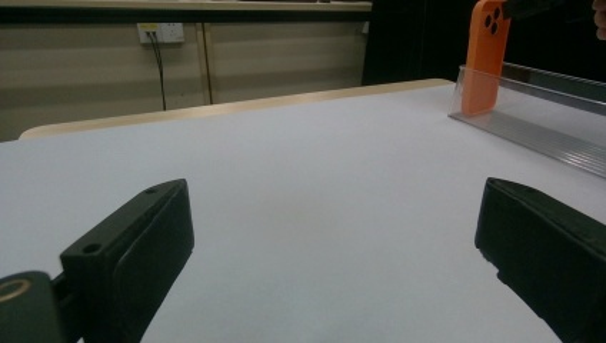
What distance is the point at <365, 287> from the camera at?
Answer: 19.7 cm
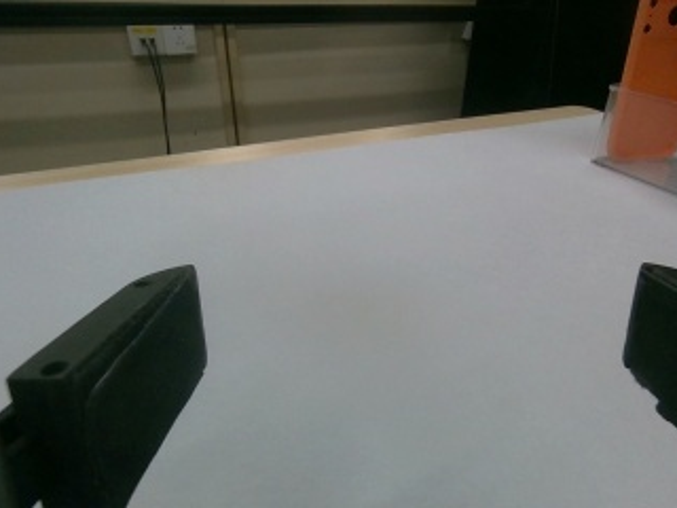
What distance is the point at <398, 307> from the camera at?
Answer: 25.3 cm
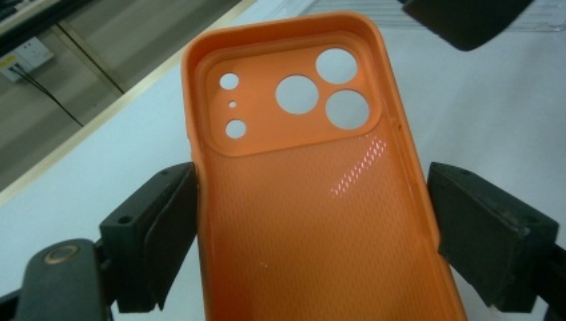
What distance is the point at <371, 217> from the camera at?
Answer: 9.2 cm
